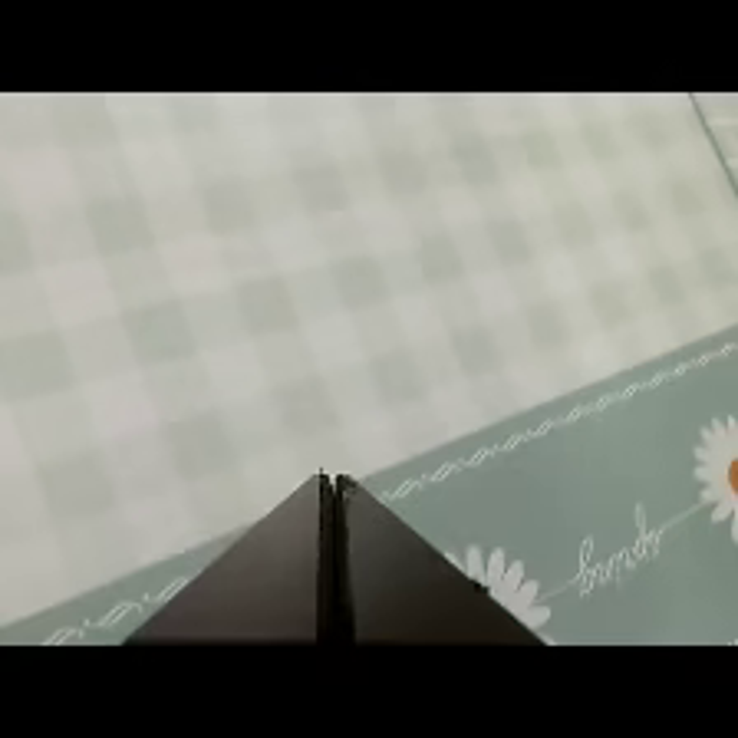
Query: Please give distance of the spot at [149, 146] from the spot at [617, 281]. Give it in cm.
Result: 41.0 cm.
Query: Along the viewing direction, how far away is the spot at [370, 261]? Give it in cm.
Result: 58.5 cm.
Query: Calculate the distance from the spot at [657, 248] to the spot at [370, 261]. Give it in cm.
Result: 30.4 cm.
